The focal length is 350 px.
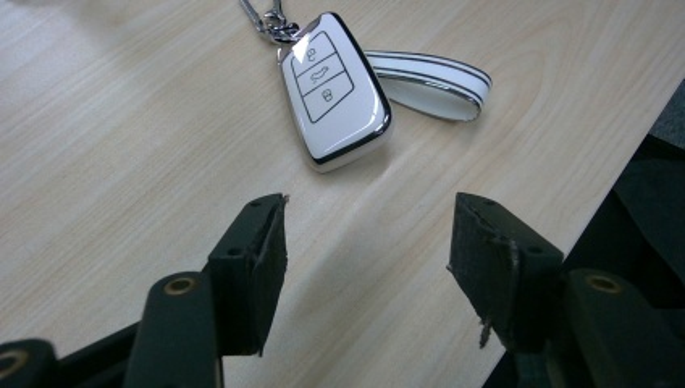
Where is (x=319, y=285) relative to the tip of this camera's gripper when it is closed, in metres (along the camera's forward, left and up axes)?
(0.024, 0.019, -0.028)

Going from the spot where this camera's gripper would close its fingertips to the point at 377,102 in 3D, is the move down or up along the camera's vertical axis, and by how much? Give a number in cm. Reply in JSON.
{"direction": "up", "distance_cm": 4.4}

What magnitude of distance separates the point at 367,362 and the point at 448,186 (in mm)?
79

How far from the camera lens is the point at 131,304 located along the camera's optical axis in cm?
13.3

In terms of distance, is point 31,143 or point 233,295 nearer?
point 233,295

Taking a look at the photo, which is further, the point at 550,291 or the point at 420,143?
the point at 420,143

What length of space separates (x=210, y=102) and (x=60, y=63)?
0.082 metres

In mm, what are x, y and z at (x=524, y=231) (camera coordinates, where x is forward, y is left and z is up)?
(77, -40, -8)

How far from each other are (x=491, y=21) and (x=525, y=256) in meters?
0.168

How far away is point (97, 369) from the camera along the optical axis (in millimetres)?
63

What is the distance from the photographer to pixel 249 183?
0.500 ft

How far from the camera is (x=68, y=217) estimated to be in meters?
0.146

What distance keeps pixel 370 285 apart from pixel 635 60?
182mm

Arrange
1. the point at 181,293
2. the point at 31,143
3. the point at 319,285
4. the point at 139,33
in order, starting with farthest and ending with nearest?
the point at 139,33 > the point at 31,143 > the point at 319,285 > the point at 181,293

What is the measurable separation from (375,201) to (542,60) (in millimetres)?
119

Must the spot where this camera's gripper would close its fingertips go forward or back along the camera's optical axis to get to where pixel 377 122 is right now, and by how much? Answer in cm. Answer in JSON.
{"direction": "forward", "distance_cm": 2.4}

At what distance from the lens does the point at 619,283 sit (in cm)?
6.5

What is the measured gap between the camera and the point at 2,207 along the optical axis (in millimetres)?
147

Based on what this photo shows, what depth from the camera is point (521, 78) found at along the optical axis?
0.577 ft

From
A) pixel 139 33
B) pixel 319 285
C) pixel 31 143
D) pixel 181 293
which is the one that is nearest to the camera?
pixel 181 293

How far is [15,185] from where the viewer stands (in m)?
0.151

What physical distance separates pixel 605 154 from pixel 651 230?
133 millimetres

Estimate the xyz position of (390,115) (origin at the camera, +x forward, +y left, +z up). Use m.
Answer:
(0.140, -0.019, 0.031)

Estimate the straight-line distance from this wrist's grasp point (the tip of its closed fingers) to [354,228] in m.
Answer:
0.033

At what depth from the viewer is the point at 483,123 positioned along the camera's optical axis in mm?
165

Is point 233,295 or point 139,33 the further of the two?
point 139,33

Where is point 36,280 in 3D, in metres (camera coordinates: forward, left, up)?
(0.136, 0.120, -0.034)
